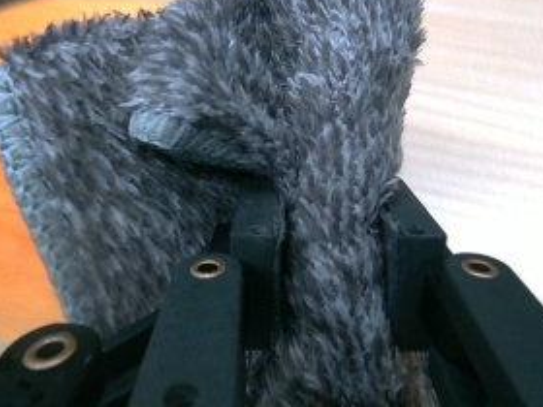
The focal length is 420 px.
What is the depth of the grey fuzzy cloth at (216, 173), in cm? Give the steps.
Physical span ~ 8.2 cm
Edge pixels: (7, 175), (395, 173)
Apparent span = sqrt((395 - 7)**2 + (175 - 173)**2) = 388 px
Depth = focal length * physical span / apparent span = 420 * 8.2 / 388 = 8.9 cm
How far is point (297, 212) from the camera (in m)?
0.08
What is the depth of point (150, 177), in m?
0.09
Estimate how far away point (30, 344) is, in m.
0.06
